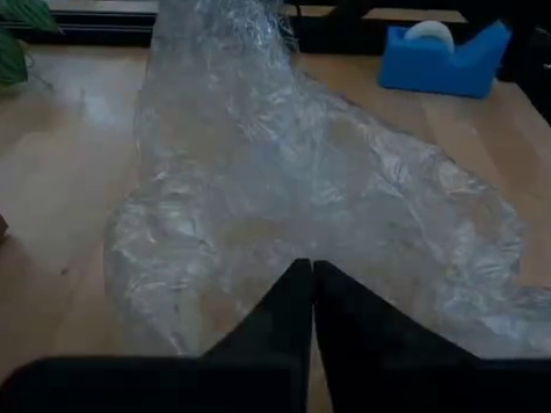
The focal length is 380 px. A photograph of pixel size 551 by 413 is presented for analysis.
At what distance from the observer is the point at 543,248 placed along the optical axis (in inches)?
9.09

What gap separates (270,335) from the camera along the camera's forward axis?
0.062 m

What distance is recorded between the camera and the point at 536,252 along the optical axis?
0.229m

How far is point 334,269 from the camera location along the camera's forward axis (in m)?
0.097

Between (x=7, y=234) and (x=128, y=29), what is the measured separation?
29.0cm

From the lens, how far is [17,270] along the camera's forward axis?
0.215 meters

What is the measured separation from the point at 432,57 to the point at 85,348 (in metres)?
0.358

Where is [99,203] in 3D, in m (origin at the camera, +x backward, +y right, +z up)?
(-0.252, -0.119, 0.002)

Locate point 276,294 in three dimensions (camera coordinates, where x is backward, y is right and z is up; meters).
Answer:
(-0.080, 0.000, -0.019)

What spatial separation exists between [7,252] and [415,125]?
31.8cm

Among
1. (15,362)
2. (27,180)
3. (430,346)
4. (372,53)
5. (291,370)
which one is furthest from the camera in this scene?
(372,53)

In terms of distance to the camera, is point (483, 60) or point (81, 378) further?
point (483, 60)

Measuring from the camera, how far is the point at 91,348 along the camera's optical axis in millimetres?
188

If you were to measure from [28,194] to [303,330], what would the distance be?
0.262 meters

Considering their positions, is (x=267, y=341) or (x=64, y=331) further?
(x=64, y=331)

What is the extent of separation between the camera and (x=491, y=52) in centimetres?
33.5

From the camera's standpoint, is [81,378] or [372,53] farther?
[372,53]

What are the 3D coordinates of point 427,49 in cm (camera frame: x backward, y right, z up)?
(-34.6, 14.0, 14.5)

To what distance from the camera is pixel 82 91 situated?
349mm

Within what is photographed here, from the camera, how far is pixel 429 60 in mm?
350

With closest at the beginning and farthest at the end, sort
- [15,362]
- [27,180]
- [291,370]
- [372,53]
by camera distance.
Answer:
1. [291,370]
2. [15,362]
3. [27,180]
4. [372,53]

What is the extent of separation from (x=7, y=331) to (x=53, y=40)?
371mm

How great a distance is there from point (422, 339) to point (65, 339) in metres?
0.190
